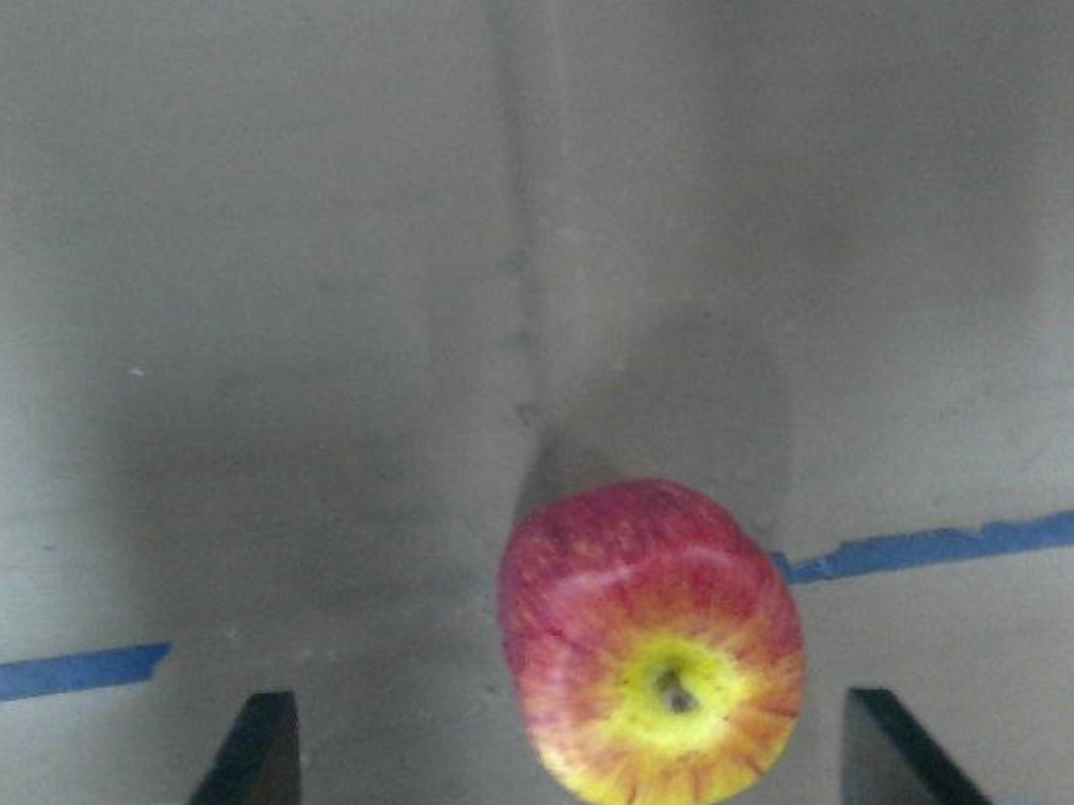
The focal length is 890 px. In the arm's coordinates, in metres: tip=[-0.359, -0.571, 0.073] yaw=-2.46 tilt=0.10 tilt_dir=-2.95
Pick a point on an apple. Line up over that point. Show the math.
Apple: at (651, 621)
Spot straight below the gripper: (555, 640)
Gap right in the picture ~ 0.019 m
Gap up in the picture ~ 0.005 m
Picture right, in the arm's axes = (cos(yaw), sin(yaw)) = (cos(-2.46), sin(-2.46)) = (-0.777, -0.630)
Picture up, in the arm's axes = (-sin(yaw), cos(yaw)) = (0.630, -0.777)
Move = gap right * picture right + gap up * picture up = 0.019 * (-0.777, -0.630) + 0.005 * (0.630, -0.777) = (-0.012, -0.016) m
Goal = tip + move = (-0.359, -0.571) + (-0.012, -0.016) = (-0.371, -0.587) m
Length of the move = sqrt((-0.012)**2 + (-0.016)**2) = 0.02000 m
Lined up already (within 0.02 m)? 0.02000 >= 0.02, so no
